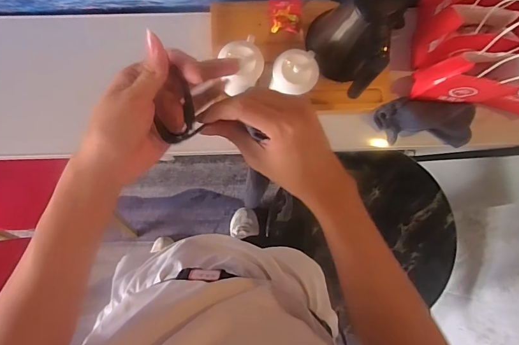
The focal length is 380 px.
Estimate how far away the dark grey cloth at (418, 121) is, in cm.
78.3
